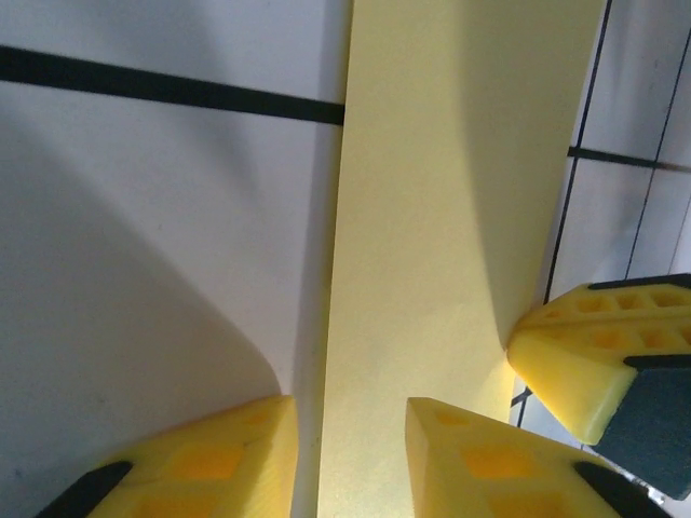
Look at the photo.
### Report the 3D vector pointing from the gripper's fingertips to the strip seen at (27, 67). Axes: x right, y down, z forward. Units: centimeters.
(-4.0, -5.8, -4.3)

